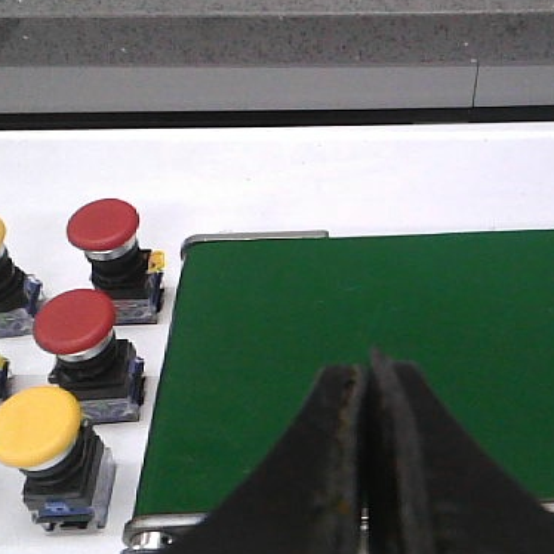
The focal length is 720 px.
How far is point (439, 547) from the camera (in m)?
0.065
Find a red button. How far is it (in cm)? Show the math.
Location: (102, 224)
Endpoints: (68, 225), (138, 225)
Apparent size = 138 − 68 = 70 px
Physical size ≈ 3.7 cm
Distance from the camera = focal length × physical size ÷ apparent size = 720 × 3.7 ÷ 70 = 38.1 cm
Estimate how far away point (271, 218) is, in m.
0.499
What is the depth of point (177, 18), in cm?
49.9
